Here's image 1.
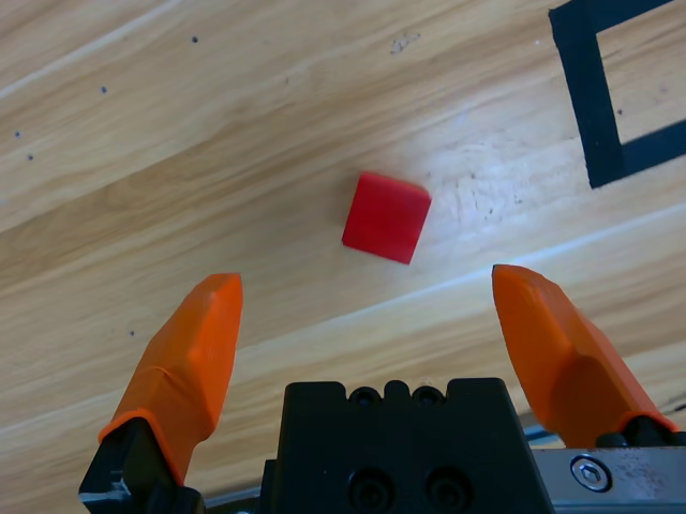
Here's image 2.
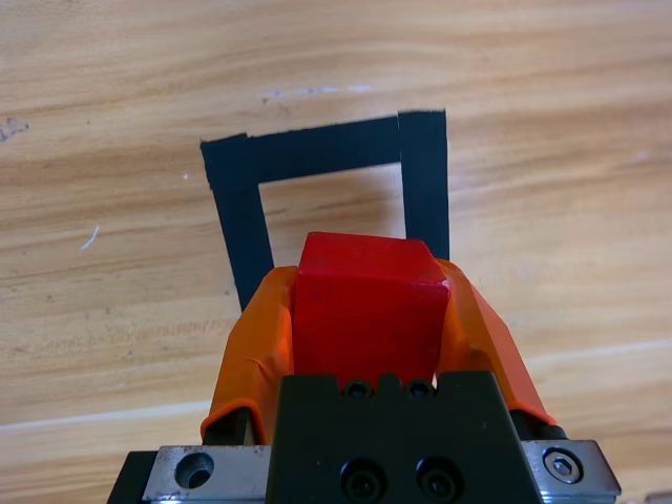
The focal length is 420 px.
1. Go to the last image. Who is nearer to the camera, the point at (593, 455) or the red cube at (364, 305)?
the point at (593, 455)
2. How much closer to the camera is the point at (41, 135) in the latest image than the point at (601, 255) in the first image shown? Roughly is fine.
94mm
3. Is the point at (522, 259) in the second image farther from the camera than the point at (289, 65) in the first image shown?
no
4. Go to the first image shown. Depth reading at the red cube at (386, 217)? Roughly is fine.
about 226mm
